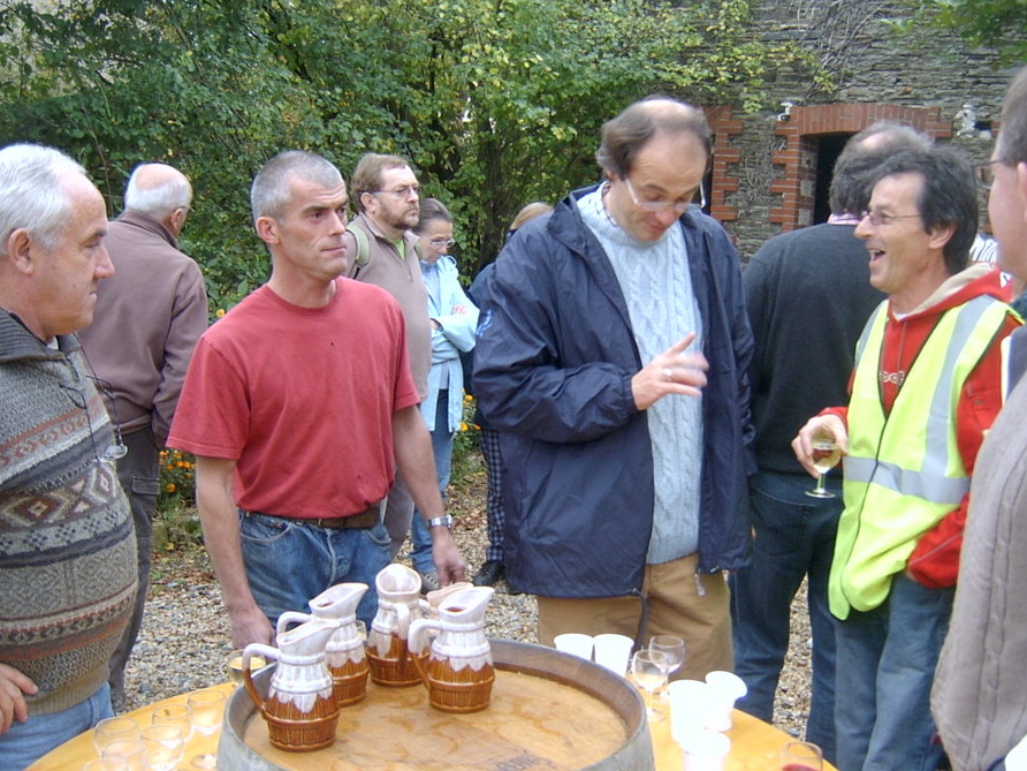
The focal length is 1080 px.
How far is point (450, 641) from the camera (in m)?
1.883
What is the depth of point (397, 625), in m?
2.045
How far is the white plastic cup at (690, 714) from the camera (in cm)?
235.0
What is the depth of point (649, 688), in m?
2.584
